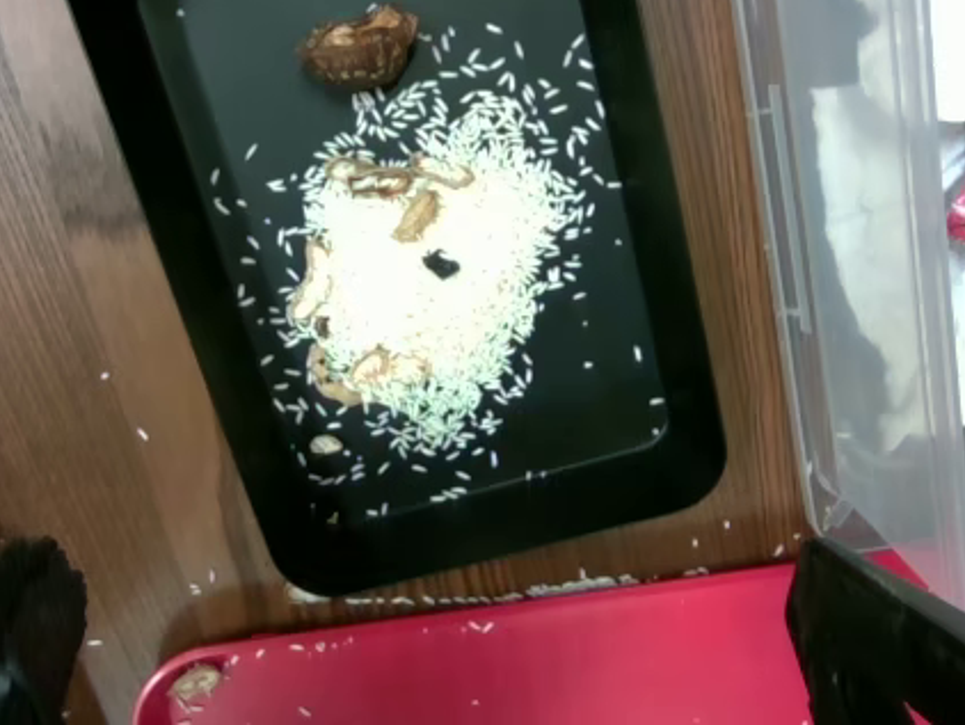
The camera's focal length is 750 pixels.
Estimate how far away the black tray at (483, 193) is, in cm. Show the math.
Physical size ≈ 19.6 cm
Edges: (163, 260), (666, 155)
Apparent size = √((666 - 163)² + (260 - 155)²) = 514 px
Distance from the camera = focal length · physical size / apparent size = 750 · 19.6 / 514 = 28.6 cm
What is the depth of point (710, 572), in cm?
34.8
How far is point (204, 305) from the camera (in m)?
0.294
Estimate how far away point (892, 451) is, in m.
0.281
